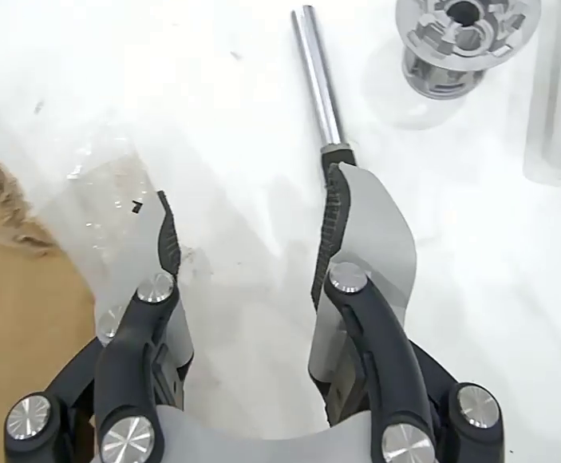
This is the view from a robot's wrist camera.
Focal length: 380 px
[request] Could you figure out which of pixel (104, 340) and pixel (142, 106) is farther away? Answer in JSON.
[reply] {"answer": "pixel (142, 106)"}
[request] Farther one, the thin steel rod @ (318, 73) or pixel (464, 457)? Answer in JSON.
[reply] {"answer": "thin steel rod @ (318, 73)"}
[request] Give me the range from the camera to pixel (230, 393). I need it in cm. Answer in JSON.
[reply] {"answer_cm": 22.8}
